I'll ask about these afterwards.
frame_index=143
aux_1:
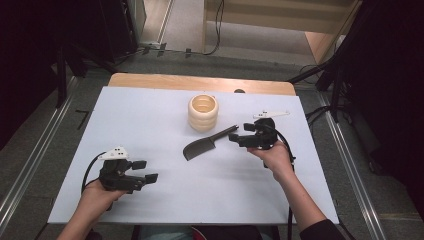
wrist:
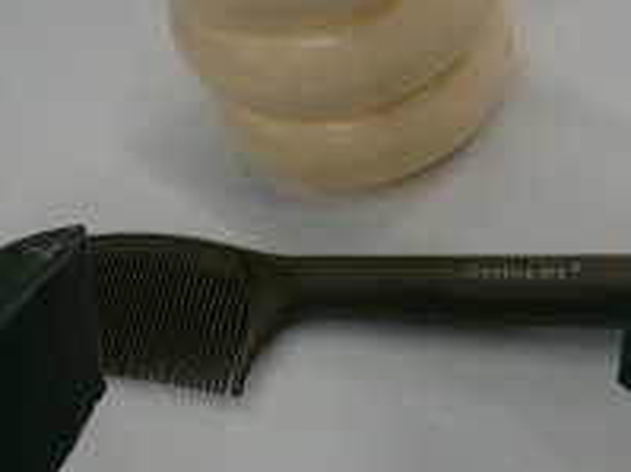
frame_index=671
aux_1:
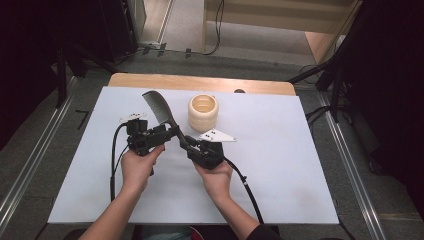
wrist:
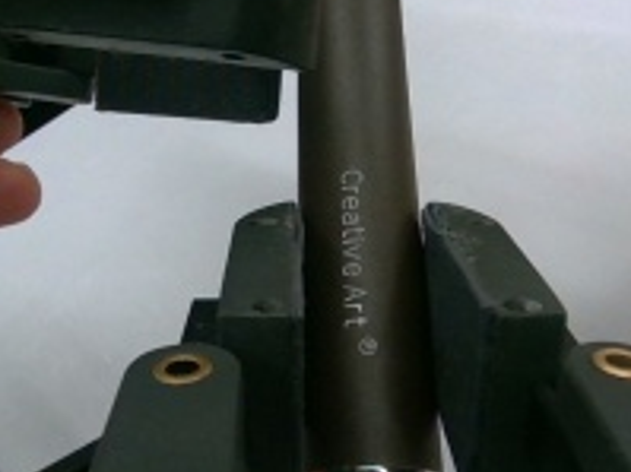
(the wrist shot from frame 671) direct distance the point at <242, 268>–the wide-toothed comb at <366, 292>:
0.016 meters
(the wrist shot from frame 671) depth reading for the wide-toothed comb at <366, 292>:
0.084 meters
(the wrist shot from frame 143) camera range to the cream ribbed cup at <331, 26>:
0.179 meters
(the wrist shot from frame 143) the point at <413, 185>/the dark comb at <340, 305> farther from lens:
the point at <413, 185>
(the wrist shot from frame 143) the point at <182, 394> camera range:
0.200 meters
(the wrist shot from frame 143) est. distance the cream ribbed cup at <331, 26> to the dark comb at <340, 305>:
0.075 meters
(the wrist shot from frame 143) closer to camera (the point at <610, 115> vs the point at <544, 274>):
the point at <544, 274>
